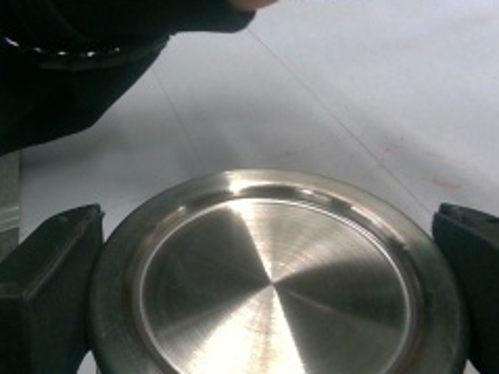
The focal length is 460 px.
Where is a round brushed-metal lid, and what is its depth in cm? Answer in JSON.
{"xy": [278, 318], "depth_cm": 7.8}
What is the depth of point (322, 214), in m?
0.095
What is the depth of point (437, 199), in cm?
23.3
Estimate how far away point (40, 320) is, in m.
0.067
